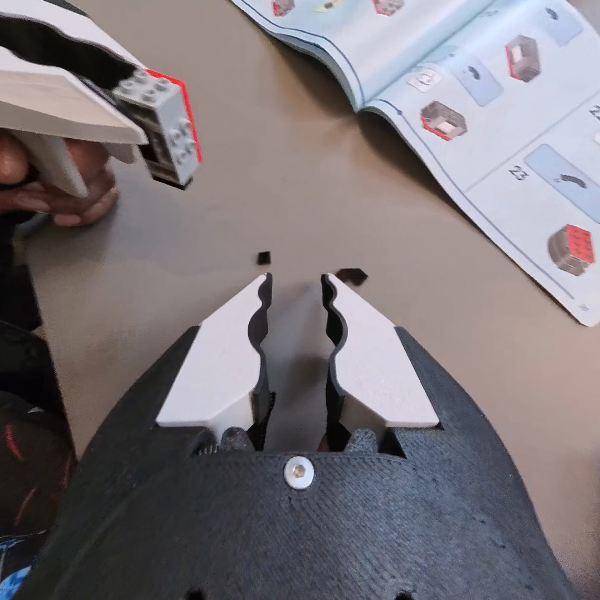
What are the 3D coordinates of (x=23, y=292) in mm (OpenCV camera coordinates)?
(-246, -7, 224)

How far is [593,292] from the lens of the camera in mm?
134

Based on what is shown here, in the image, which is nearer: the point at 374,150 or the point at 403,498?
the point at 403,498

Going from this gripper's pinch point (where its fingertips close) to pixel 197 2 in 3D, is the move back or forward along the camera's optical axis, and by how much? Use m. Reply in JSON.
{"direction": "forward", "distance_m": 0.078}

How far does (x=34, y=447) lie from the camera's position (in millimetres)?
181

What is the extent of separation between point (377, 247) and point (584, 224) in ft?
0.369

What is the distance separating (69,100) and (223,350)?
0.329 ft

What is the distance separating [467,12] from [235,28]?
0.179m

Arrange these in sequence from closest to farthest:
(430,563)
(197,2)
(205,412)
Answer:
1. (430,563)
2. (205,412)
3. (197,2)

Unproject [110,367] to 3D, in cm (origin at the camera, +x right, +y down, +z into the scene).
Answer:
(-13.4, 4.7, 17.7)

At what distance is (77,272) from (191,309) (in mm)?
106

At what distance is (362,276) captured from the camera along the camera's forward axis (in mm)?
159

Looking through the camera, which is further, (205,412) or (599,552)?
(599,552)

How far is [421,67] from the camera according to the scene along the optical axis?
16.4 centimetres

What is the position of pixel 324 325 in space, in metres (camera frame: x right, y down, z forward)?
(0.016, 0.016, 0.157)

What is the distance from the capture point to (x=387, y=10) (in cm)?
16.3

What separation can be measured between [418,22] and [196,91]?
0.171m

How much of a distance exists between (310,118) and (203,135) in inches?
3.40

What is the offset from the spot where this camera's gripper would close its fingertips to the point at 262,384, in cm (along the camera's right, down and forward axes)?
(-0.9, 3.9, -8.0)

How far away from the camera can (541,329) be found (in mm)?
136

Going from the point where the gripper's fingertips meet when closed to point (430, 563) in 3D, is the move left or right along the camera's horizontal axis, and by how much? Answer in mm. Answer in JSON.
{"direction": "right", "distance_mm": 22}

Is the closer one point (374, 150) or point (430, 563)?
point (430, 563)

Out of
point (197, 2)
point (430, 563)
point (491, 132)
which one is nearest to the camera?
point (430, 563)

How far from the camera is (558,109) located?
15.2 centimetres

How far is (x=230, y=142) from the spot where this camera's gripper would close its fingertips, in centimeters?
12.8

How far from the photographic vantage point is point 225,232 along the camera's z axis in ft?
0.597

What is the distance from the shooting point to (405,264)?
0.511 feet
